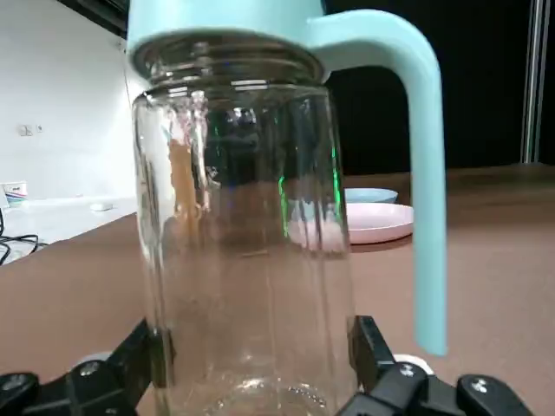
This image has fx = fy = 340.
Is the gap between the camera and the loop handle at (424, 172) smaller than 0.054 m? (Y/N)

N.

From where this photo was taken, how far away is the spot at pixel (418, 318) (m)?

Approx. 0.105 m.

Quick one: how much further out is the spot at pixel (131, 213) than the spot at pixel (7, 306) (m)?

Approx. 0.494 m.

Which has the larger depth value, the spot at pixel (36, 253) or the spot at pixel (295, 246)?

The spot at pixel (36, 253).

